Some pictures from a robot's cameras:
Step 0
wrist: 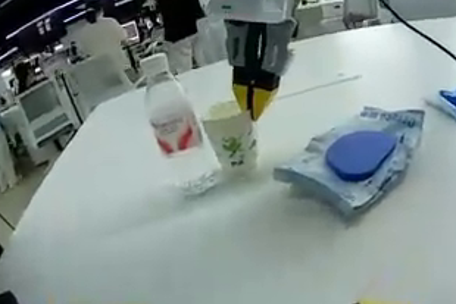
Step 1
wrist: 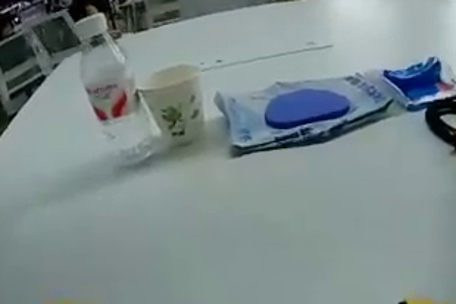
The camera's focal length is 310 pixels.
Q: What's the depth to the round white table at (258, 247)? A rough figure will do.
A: 24 cm
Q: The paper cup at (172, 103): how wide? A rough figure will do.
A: 6 cm
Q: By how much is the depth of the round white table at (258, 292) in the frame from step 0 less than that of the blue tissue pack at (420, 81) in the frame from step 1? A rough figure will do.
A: 15 cm
